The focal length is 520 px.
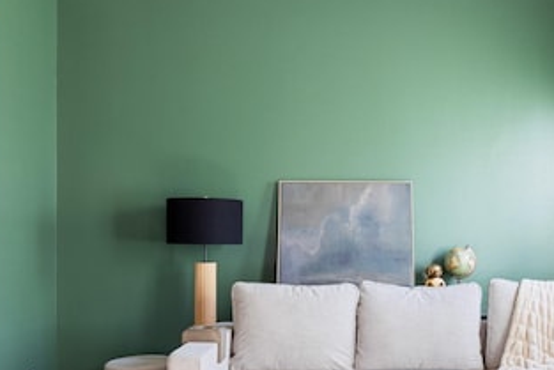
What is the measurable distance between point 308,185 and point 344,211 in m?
0.28

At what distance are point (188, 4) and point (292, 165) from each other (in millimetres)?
1212

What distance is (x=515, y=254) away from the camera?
10.5ft

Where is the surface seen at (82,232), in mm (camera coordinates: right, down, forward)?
(-1212, 325, 3508)

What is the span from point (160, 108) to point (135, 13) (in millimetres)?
619

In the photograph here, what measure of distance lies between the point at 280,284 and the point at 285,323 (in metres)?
0.46

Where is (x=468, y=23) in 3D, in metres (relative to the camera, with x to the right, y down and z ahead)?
(1.26, -1.04, 3.42)

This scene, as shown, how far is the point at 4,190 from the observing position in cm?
306

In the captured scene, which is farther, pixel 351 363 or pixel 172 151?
pixel 172 151

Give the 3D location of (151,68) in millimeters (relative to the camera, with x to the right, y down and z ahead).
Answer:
(-768, -716, 3589)

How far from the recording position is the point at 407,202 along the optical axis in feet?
10.7

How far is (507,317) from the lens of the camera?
2.64 m

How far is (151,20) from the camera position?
362 cm

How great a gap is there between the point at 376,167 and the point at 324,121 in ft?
1.45

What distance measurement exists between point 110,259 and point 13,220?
591 millimetres

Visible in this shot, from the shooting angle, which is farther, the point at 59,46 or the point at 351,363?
the point at 59,46

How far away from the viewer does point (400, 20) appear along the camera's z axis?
3.46 meters

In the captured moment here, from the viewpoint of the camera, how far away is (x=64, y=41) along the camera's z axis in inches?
144

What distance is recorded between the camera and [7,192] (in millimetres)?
3090

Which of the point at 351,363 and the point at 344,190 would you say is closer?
the point at 351,363

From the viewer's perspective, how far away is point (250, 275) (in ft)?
11.0
